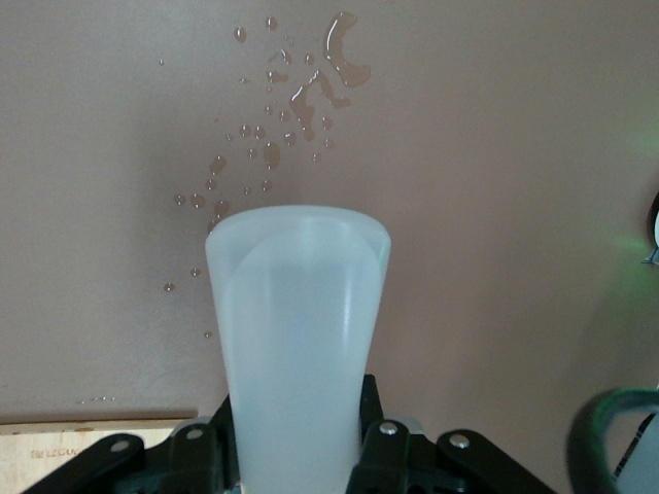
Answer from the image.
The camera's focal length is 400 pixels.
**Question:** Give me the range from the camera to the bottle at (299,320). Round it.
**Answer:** Relative to the camera, the bottle at (299,320) sits at a depth of 13 centimetres.

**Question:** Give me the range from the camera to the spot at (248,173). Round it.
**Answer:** Relative to the camera, the spot at (248,173) sits at a depth of 37 centimetres.

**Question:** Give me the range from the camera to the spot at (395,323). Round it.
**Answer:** Relative to the camera, the spot at (395,323) sits at a depth of 49 centimetres.

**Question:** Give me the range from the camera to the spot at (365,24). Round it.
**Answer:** Relative to the camera, the spot at (365,24) sits at a depth of 35 centimetres.

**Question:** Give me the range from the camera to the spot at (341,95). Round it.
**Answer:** Relative to the camera, the spot at (341,95) sits at a depth of 37 centimetres.

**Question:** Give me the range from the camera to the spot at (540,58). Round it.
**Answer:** Relative to the camera, the spot at (540,58) sits at a depth of 41 centimetres.

